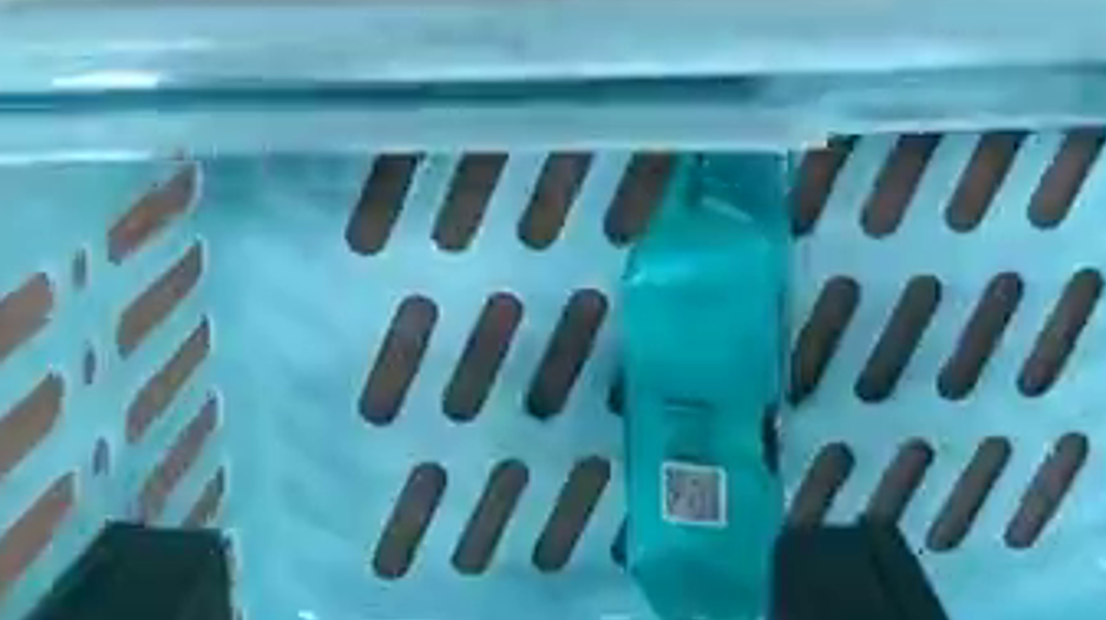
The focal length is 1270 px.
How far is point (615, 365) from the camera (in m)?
0.335
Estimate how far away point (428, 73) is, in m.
0.134
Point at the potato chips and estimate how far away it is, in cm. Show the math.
Position in the image: (700, 398)
Edge pixels: (617, 407), (775, 413)
Apparent size = sqrt((775 - 617)**2 + (413 - 407)**2) = 158 px
Actual size ~ 3.6 cm
Distance from the camera = focal length * actual size / apparent size = 1270 * 3.6 / 158 = 28.9 cm
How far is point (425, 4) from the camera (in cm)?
13.6
